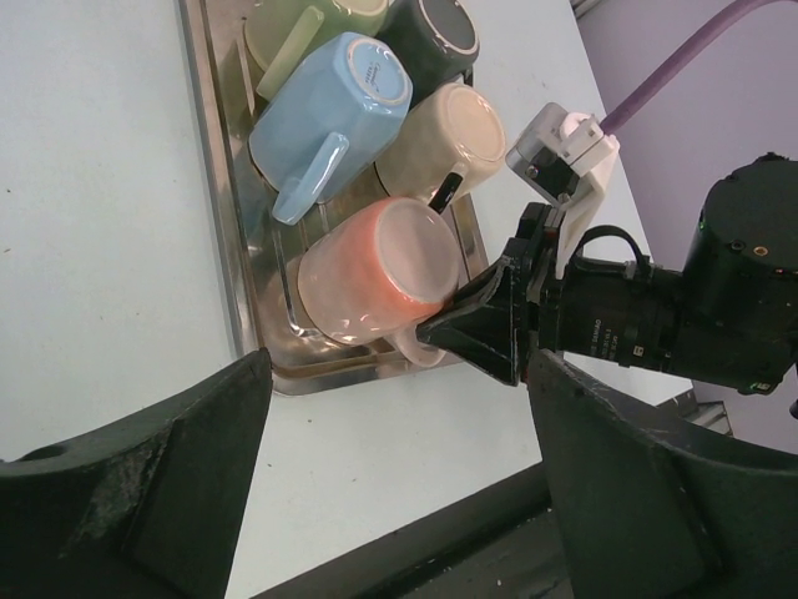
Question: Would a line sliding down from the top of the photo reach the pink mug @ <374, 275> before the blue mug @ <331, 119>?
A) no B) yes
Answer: A

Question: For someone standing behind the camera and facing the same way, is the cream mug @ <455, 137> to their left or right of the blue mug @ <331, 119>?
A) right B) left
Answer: A

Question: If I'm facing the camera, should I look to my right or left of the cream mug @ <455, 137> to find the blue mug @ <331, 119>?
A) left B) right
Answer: B

